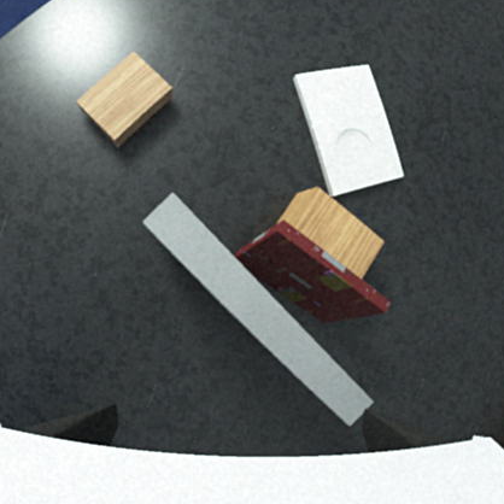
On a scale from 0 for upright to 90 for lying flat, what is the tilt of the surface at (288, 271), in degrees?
20°
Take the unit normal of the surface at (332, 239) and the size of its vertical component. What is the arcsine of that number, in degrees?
90°
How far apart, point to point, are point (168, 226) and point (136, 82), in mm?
159 mm
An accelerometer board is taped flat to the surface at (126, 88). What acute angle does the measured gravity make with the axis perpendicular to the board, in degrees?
0°
